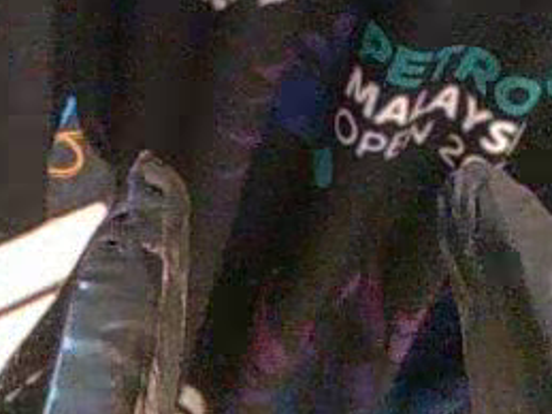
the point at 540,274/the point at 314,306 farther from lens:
point at 314,306
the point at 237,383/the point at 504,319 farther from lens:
point at 237,383
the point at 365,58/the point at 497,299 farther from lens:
point at 365,58
